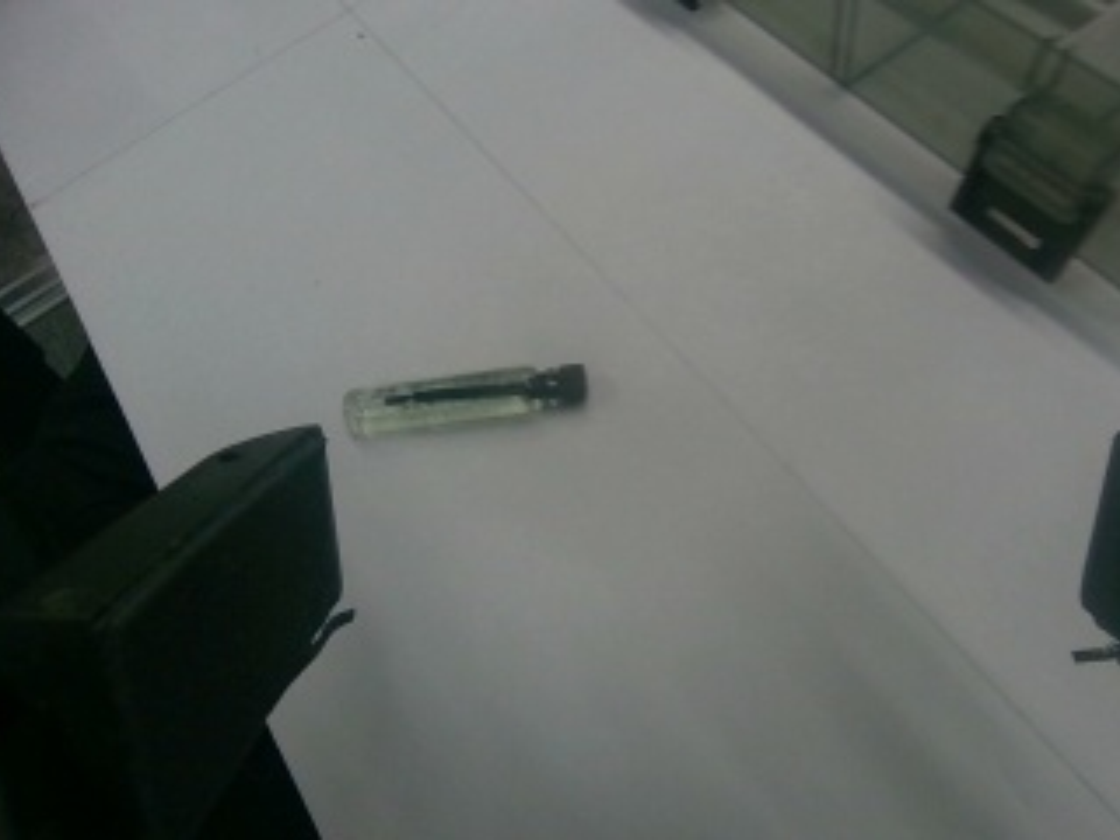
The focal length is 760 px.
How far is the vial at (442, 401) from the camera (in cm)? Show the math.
True span ≈ 5.4 cm
Edge pixels: (343, 415), (586, 383)
Apparent span = √((586 - 343)² + (415 - 383)²) = 245 px
Distance = focal length · true span / apparent span = 760 · 5.4 / 245 = 16.8 cm
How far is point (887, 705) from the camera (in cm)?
13.1
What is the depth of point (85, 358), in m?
0.31
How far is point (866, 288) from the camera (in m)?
0.16
